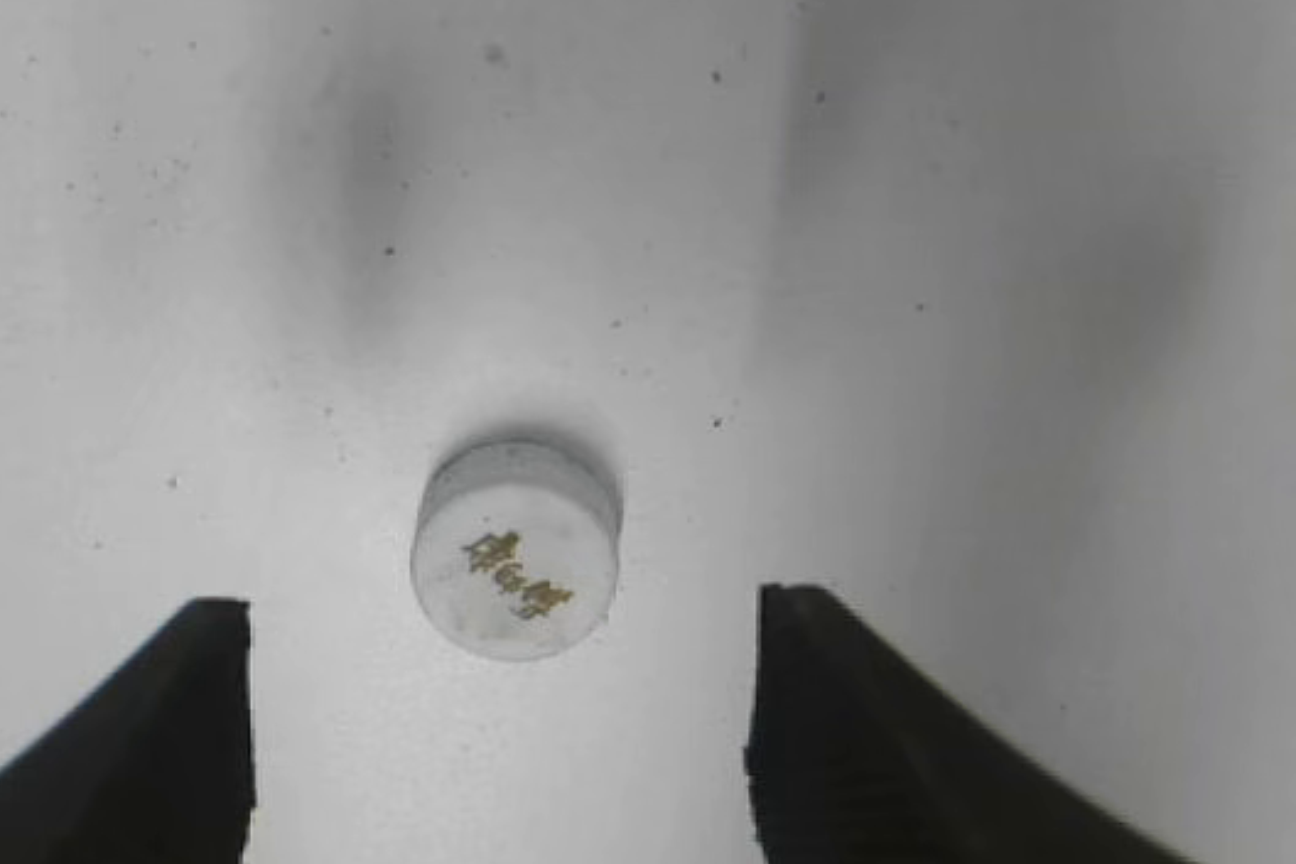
How much jaw opening does the white cap require in inches? Roughly is fine. Reply in plain English.
Edge to edge, the white cap spans 1 inch.
